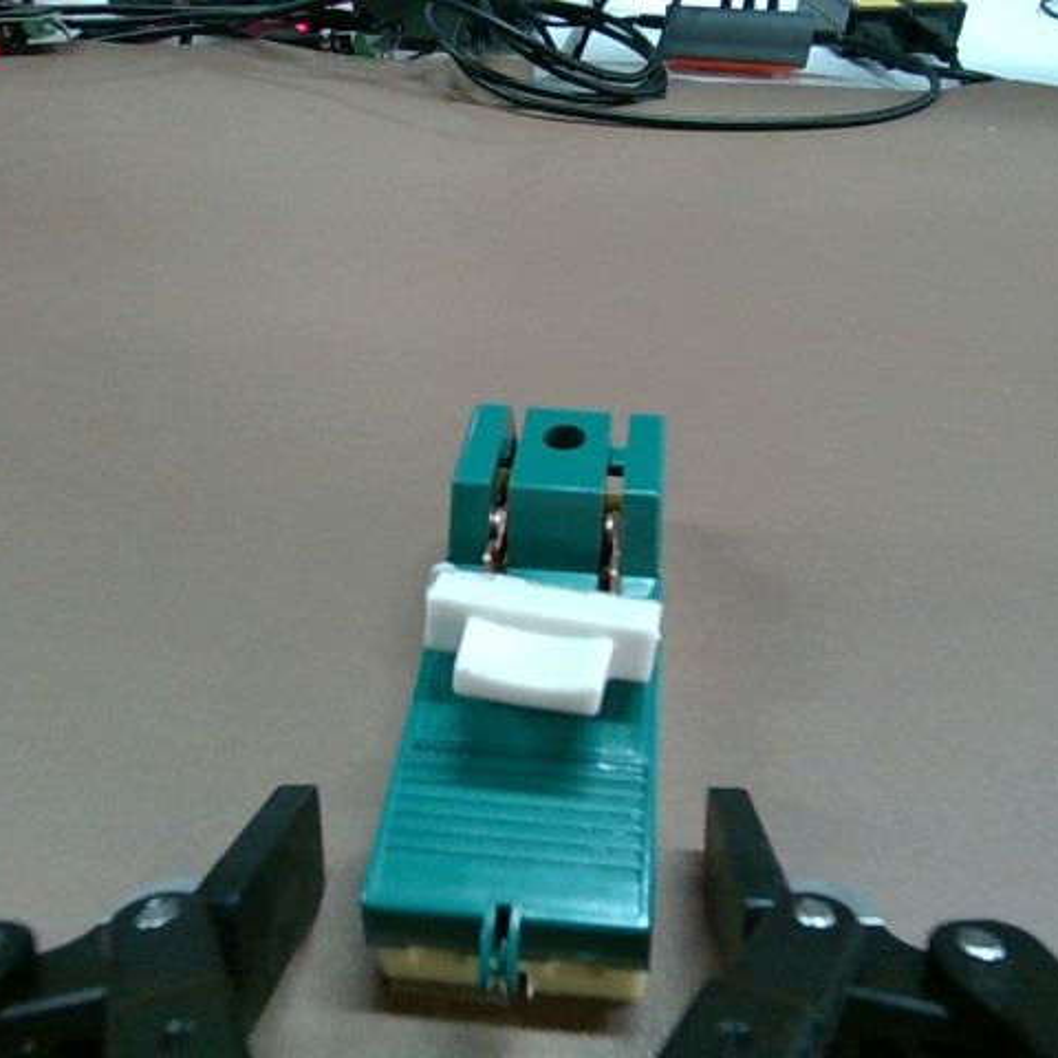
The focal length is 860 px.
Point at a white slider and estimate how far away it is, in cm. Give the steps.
Pixel: (536, 644)
Edge pixels: (427, 625), (652, 664)
Apparent size = sqrt((652 - 427)^2 + (664 - 625)^2) = 228 px
Physical size: about 3.7 cm
Depth = focal length * physical size / apparent size = 860 * 3.7 / 228 = 14.0 cm
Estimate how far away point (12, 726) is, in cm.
17.6
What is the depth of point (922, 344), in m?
0.294
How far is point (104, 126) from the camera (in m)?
0.442
